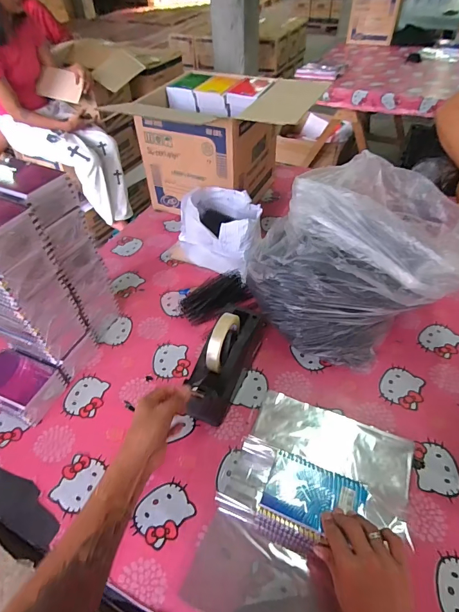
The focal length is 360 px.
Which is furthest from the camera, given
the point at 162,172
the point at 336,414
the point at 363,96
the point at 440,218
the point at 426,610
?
the point at 363,96

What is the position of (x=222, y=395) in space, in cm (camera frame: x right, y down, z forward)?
(-1.3, 15.3, 62.1)

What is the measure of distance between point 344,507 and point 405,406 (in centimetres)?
24.0

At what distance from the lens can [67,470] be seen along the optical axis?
589mm

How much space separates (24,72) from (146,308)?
5.554 feet

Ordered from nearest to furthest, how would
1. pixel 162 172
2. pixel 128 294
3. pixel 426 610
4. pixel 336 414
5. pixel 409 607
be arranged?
1. pixel 409 607
2. pixel 426 610
3. pixel 336 414
4. pixel 128 294
5. pixel 162 172

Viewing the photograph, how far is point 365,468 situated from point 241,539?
0.725 ft

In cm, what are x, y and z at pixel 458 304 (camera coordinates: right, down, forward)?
(50.1, -0.4, 79.7)

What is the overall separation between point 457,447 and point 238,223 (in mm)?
604

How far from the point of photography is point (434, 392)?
2.170ft

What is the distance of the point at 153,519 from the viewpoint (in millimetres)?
536

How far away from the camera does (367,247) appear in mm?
593

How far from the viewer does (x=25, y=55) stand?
1763 millimetres

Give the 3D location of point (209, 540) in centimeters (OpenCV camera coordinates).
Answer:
(-2.8, 33.2, 51.3)

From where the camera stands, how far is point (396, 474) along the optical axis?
0.567 m

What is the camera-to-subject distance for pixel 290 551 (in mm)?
504

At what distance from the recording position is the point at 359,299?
641 millimetres

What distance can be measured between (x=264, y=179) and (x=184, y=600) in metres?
1.046

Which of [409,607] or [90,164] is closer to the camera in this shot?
[409,607]

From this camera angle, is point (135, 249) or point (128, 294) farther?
point (135, 249)

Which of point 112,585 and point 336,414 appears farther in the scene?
point 336,414

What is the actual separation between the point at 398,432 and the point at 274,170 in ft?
2.956

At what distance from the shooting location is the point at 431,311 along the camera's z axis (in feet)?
2.586
